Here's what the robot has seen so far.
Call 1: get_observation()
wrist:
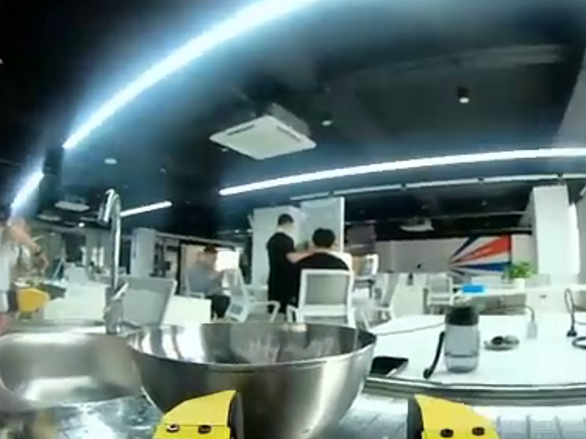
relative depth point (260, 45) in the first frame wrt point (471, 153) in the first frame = -51 inches
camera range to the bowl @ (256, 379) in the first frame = 6 inches
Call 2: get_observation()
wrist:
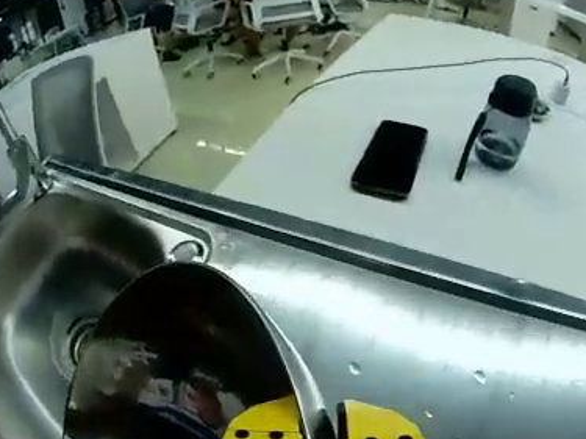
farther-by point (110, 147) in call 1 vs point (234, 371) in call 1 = 148 inches
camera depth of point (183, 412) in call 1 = 3 inches
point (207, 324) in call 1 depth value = 13 inches
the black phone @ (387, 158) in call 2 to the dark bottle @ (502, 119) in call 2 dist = 7 inches
